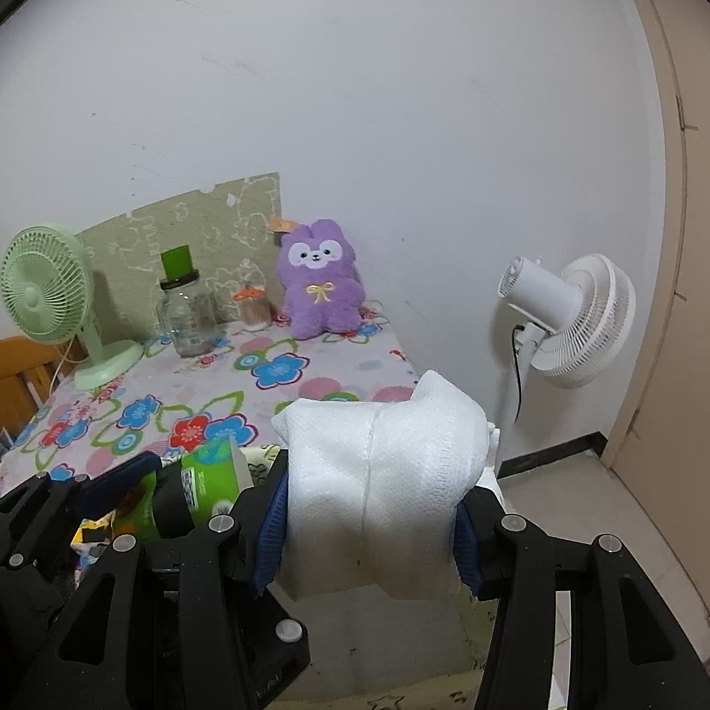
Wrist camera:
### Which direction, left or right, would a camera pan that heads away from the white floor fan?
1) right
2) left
2

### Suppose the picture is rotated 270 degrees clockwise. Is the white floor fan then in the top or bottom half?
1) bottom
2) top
2

